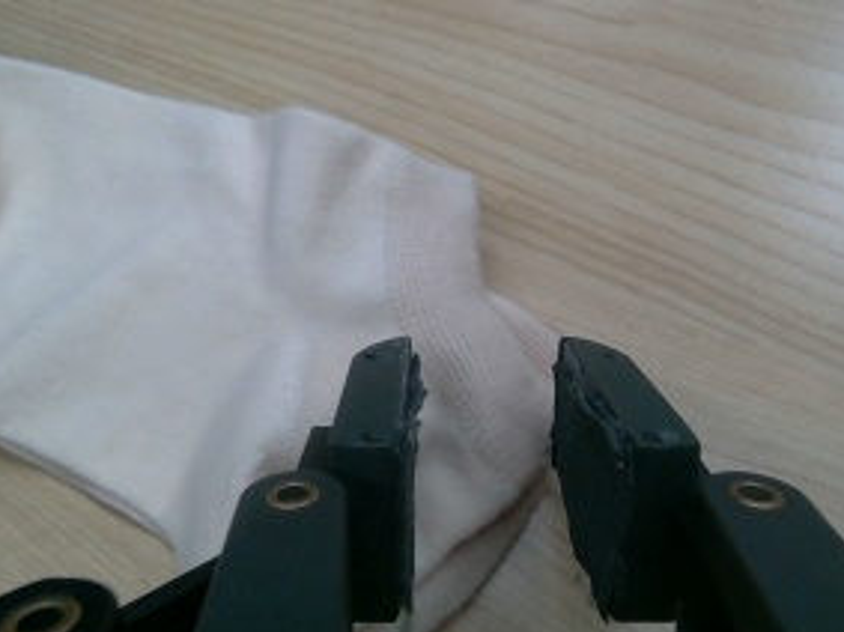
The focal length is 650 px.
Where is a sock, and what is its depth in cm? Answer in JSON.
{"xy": [111, 275], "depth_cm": 12.2}
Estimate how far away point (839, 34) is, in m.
0.167
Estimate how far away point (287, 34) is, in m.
0.194
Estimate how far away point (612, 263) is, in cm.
13.9
